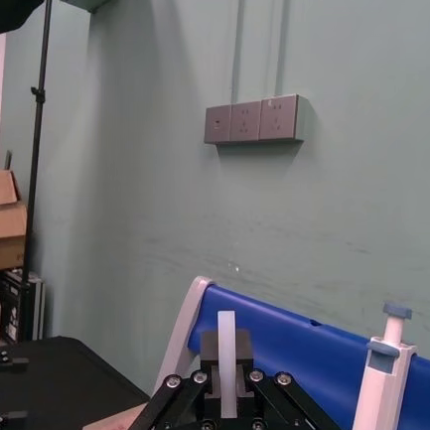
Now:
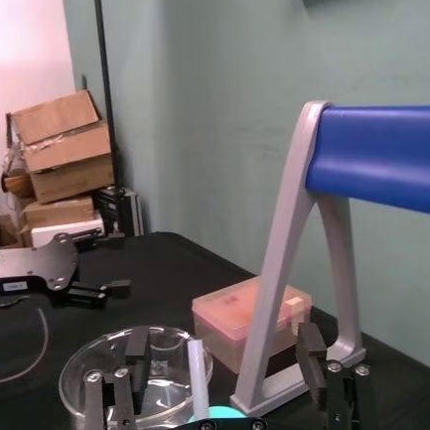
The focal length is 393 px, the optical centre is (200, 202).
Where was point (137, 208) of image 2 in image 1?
[41, 296]
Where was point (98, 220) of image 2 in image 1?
out of view
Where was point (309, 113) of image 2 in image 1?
[197, 287]
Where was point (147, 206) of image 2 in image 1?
[52, 293]
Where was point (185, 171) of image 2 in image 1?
[96, 268]
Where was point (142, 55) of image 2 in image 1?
[73, 151]
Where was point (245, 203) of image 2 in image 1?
[150, 310]
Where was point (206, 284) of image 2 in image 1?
[99, 403]
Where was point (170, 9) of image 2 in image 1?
[106, 120]
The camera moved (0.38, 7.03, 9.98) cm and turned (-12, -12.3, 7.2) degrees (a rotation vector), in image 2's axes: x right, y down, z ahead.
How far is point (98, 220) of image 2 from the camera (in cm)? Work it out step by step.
Same point in image 1: out of view, so can't triangulate
Estimated depth ≈ 181.4 cm
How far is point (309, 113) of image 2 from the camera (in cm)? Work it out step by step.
Same point in image 1: (197, 287)
Lens distortion: small
Without the rotation = (197, 287) rotated by (12, 12.3, -7.2) degrees = (287, 199)
Parallax in y = 199 − 113 = 86 px
Pixels from centre = 199 − 202 = -3 px
Depth = (focal length × move down − pixels from centre × move ahead) ÷ parallax = (393 × 7.03 − (-3) × 9.98) ÷ 86 = (2762.79 − (-29.94)) ÷ 86 = 2792.73 ÷ 86 = 32.5 cm
